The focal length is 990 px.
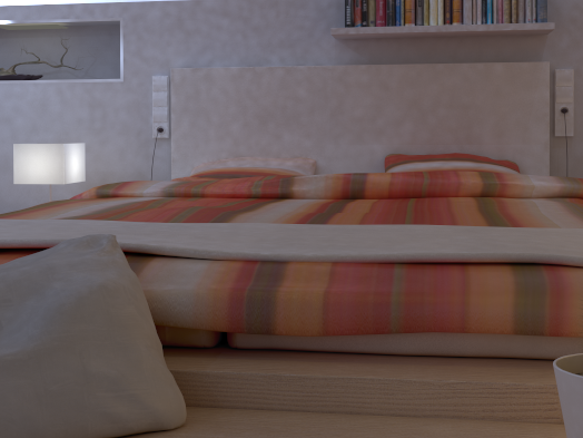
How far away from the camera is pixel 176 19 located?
4.48 m

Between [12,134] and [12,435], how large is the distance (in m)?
3.61

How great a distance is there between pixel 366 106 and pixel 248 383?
296cm

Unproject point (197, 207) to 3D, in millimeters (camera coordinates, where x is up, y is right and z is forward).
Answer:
(29, -240, 2511)

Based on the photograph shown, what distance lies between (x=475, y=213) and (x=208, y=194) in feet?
3.71

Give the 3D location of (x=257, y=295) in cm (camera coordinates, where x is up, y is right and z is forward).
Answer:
(-12, -5, 153)

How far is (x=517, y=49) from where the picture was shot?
14.1 feet

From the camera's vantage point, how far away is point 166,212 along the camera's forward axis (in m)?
2.47

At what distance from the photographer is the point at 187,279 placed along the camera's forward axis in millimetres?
1584

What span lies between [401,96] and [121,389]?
10.3ft

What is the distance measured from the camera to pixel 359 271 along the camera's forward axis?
5.23ft

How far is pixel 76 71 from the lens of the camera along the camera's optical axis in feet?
16.0

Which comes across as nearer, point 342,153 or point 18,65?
point 342,153

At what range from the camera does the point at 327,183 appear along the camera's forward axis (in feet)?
10.9

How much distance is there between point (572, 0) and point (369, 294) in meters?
3.12

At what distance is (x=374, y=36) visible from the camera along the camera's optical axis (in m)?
4.26

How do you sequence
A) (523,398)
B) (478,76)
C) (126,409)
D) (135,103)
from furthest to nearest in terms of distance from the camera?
(135,103)
(478,76)
(523,398)
(126,409)

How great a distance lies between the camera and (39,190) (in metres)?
4.64

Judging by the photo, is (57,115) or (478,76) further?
(57,115)

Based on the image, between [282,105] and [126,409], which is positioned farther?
[282,105]

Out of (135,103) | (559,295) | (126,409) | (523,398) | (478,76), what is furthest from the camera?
(135,103)

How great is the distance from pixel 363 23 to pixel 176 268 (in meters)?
2.75

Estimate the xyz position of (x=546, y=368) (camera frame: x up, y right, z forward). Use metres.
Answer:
(-0.22, 0.37, 1.48)
